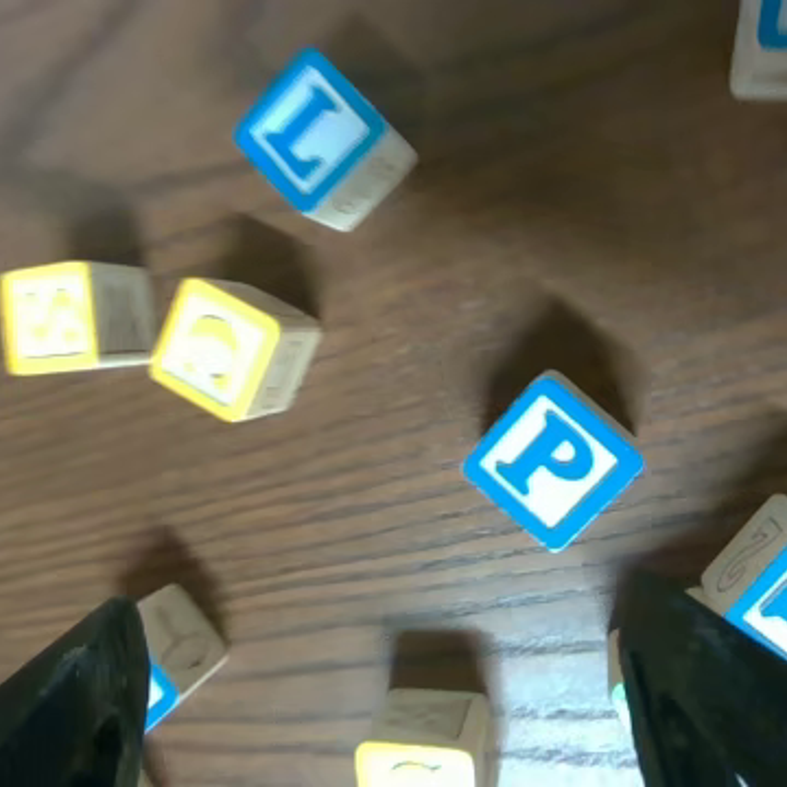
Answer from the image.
Would the yellow cube at <77, 304> go between two walls 2 inches apart? Return a boolean.
Answer: true
distance camera the yellow cube at <77, 304>
(in inches) No need to be exact. Leave out the unit.
Answer: 8
